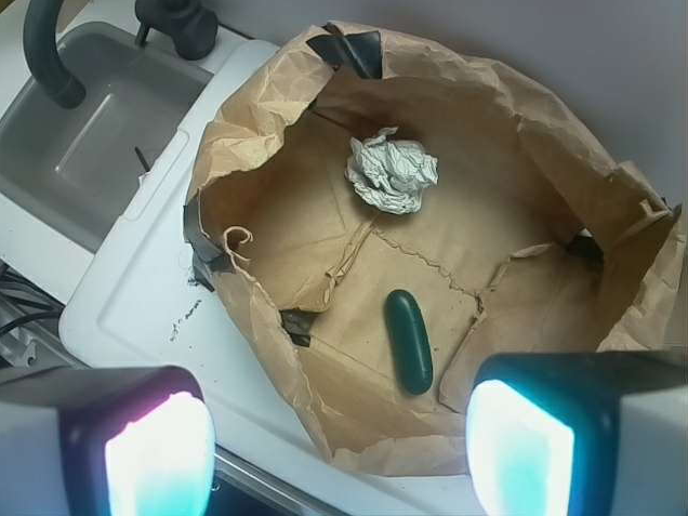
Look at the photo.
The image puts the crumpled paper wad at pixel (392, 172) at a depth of 249 millimeters.
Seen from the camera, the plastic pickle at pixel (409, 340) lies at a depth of 252 millimeters.
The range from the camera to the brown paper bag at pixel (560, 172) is 230 millimeters.
